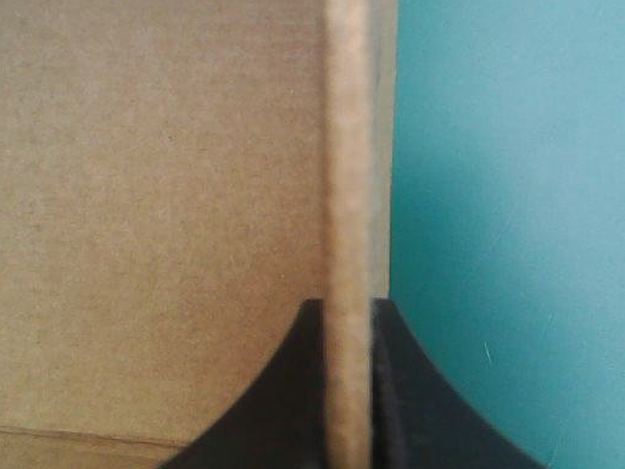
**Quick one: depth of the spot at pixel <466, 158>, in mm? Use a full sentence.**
From the lens, the spot at pixel <466, 158> is about 320 millimeters away.

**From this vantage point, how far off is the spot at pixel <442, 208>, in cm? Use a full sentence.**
From the viewpoint of this photo, the spot at pixel <442, 208> is 32.2 centimeters away.

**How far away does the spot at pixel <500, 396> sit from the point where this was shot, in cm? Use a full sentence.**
The spot at pixel <500, 396> appears at a camera distance of 30.5 centimeters.

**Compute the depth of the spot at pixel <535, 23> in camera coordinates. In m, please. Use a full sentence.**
The camera sees the spot at pixel <535, 23> at a depth of 0.313 meters.

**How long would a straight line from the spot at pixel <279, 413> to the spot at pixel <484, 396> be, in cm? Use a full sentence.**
In the real scene, the spot at pixel <279, 413> and the spot at pixel <484, 396> are separated by 25.1 centimeters, point to point.

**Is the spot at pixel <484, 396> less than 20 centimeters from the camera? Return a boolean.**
False

